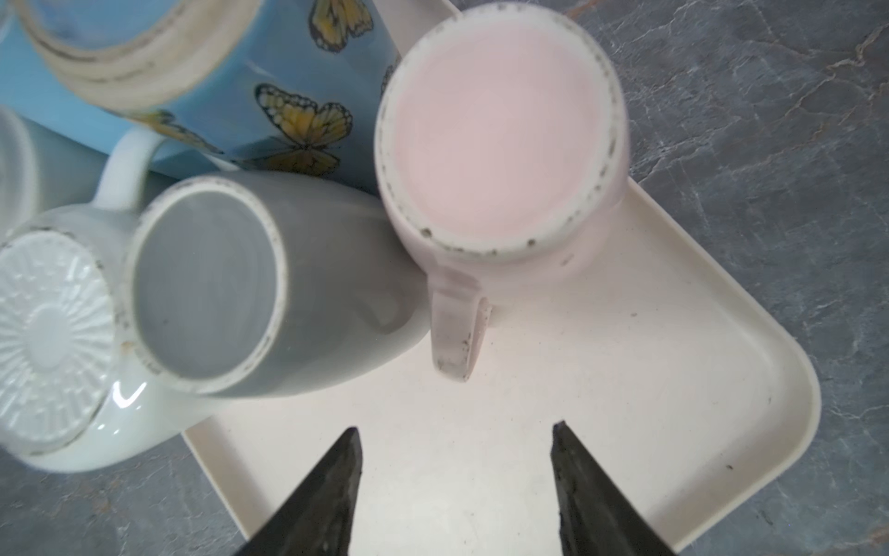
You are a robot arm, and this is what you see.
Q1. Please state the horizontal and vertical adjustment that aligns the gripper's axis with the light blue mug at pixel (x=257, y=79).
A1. 2.0in to the left; 3.7in up

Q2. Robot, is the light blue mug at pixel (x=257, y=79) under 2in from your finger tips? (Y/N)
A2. N

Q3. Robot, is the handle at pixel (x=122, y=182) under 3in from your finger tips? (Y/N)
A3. N

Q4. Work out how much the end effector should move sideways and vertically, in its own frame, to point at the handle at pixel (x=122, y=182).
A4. 4.9in to the left; 2.5in up

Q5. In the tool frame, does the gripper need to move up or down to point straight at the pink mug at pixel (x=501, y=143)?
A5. up

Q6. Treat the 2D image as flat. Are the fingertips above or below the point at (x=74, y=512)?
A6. above

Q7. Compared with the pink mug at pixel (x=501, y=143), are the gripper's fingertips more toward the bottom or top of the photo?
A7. bottom

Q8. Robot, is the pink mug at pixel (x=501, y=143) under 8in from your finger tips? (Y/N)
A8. Y

